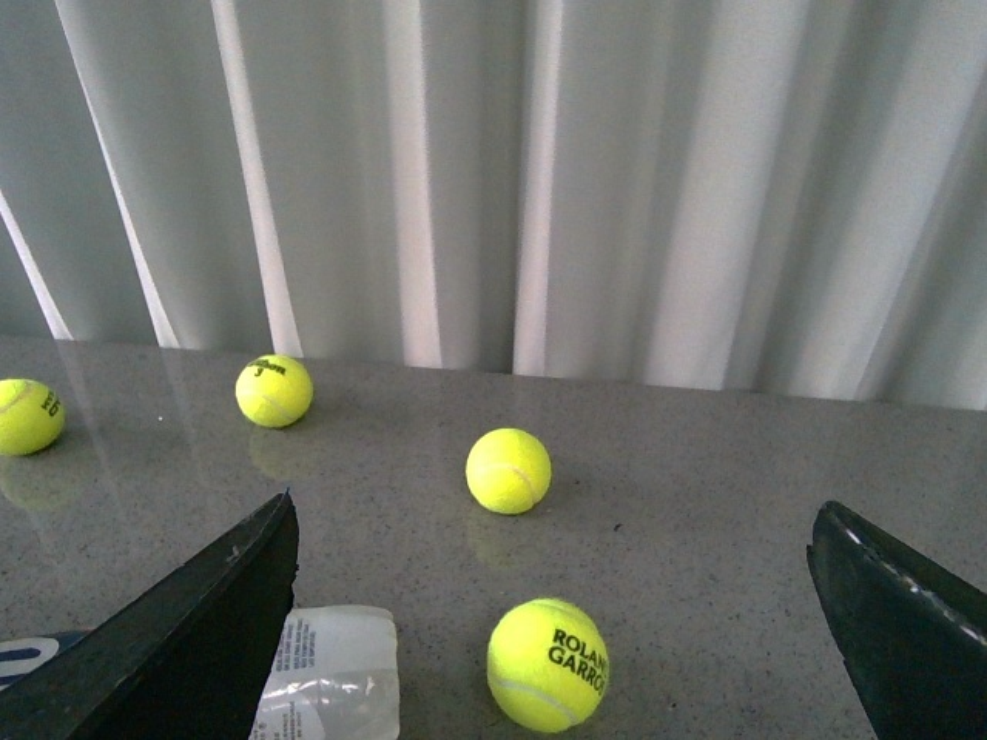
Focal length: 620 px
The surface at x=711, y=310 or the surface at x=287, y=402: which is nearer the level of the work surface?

The surface at x=287, y=402

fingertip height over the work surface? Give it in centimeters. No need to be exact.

Approx. 27 centimetres

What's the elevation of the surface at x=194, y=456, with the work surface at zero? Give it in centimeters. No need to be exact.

Approx. 0 centimetres

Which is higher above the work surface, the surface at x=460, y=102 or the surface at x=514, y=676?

The surface at x=460, y=102

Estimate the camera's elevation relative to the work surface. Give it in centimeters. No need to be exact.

Approx. 34 centimetres

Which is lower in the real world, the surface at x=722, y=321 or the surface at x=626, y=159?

The surface at x=722, y=321

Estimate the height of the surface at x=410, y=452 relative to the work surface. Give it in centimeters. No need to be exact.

Approx. 0 centimetres

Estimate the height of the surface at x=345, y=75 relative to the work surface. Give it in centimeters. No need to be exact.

Approx. 29 centimetres

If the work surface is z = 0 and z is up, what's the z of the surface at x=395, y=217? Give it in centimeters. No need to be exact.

Approx. 16 centimetres

